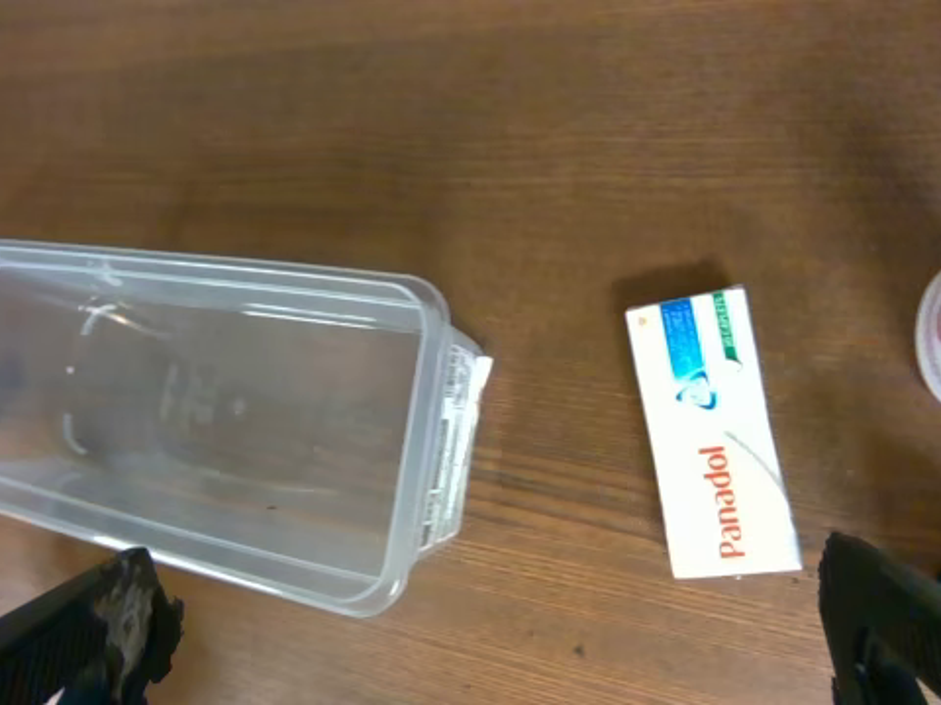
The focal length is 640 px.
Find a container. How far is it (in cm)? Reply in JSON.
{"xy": [220, 402], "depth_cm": 39.2}
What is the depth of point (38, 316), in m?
0.41
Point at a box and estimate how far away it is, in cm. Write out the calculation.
Location: (720, 482)
Edge pixels: (683, 300), (738, 574)
Span in pixels = √((738 − 683)² + (574 − 300)²) = 279 px
Real span ≈ 12.0 cm
Distance = focal length × real span / span in pixels = 640 × 12.0 / 279 = 27.5 cm
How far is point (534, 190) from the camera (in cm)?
34.6
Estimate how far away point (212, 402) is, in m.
0.39
